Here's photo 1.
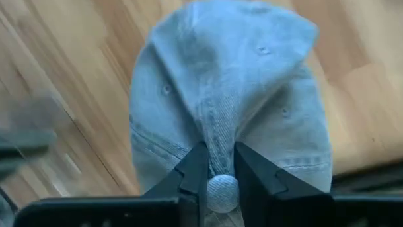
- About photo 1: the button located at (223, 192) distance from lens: 0.088 metres
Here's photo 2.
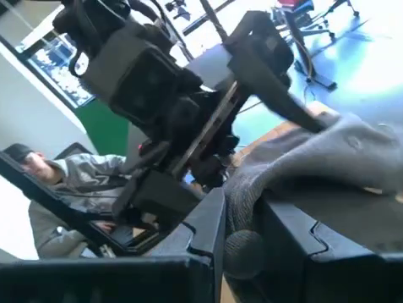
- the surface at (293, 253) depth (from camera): 0.065 metres
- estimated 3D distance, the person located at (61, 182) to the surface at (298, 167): 1.899 metres
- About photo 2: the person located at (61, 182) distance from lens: 1.753 metres
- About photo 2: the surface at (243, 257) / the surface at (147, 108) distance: 0.152 metres
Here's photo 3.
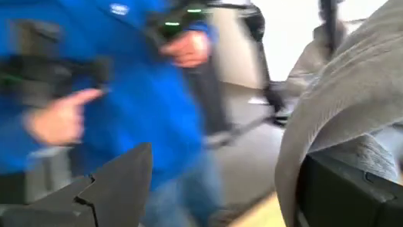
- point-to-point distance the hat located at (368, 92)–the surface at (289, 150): 0.032 metres
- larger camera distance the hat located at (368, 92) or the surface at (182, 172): The surface at (182, 172)
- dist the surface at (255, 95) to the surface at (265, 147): 1.384 metres
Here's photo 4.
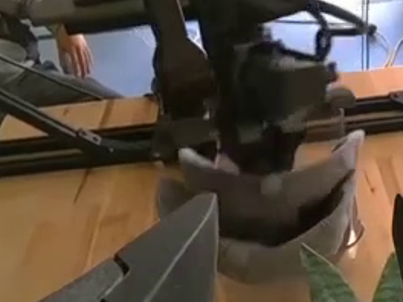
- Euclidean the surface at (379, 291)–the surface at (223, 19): 0.219 metres
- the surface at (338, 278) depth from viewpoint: 0.350 metres
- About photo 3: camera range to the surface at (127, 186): 0.077 metres
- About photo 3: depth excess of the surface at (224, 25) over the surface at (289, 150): 3.371 metres
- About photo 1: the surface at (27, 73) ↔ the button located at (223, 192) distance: 0.353 metres
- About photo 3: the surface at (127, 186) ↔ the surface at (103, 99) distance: 0.653 metres
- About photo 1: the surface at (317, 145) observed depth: 0.116 metres
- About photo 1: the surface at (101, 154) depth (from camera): 0.328 metres
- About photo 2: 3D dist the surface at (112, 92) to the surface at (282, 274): 0.164 metres
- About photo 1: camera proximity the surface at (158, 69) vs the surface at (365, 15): The surface at (158, 69)
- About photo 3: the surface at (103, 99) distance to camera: 0.679 metres
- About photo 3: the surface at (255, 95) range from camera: 3.608 metres
